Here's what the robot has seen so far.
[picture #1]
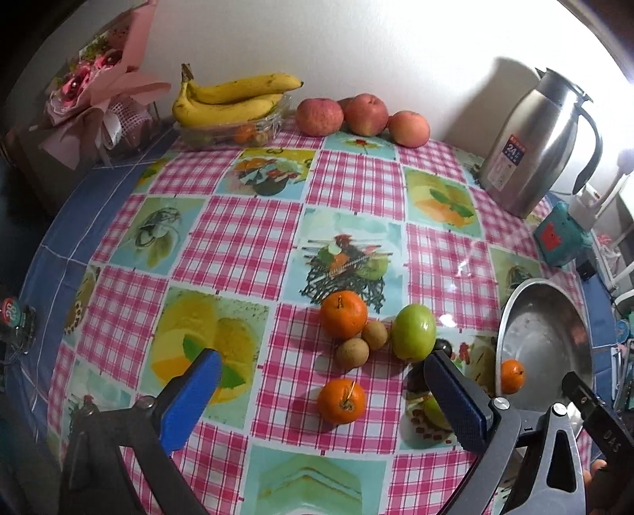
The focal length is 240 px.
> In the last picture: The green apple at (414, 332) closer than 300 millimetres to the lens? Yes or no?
Yes.
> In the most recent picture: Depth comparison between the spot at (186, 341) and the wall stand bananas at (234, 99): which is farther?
The wall stand bananas at (234, 99).
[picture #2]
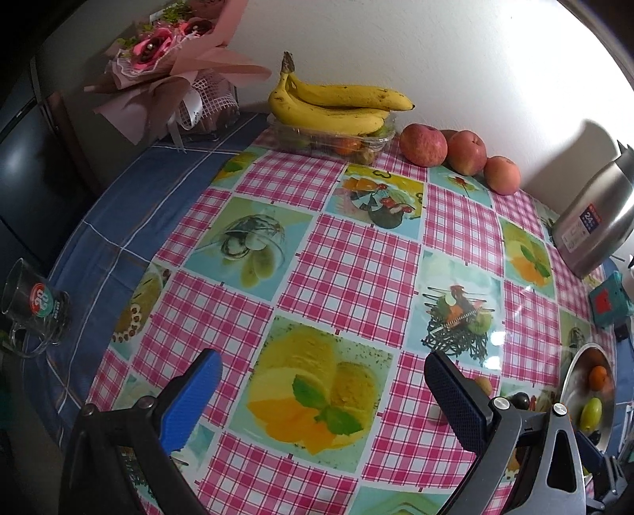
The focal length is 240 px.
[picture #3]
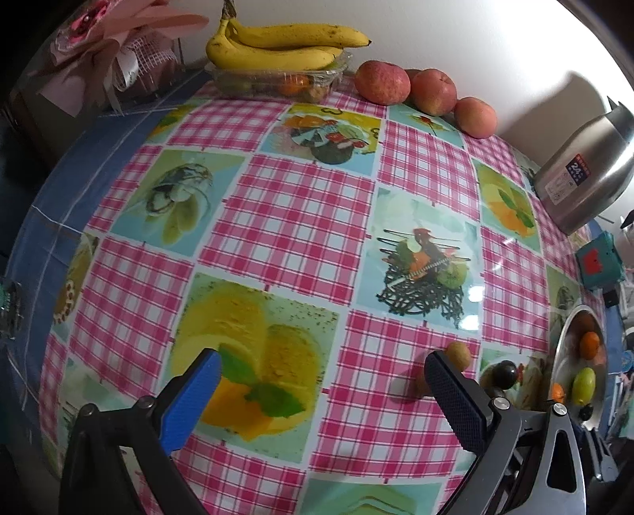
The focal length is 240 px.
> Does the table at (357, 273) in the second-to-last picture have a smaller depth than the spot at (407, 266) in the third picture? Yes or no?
No.
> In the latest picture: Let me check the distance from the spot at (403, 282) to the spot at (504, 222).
171 millimetres.
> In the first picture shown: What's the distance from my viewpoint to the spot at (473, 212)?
293 millimetres.
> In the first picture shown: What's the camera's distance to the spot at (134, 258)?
233 millimetres.
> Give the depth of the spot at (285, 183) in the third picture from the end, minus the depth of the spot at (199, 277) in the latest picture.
122 millimetres.
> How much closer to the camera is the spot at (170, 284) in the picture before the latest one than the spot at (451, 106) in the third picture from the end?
89 millimetres.
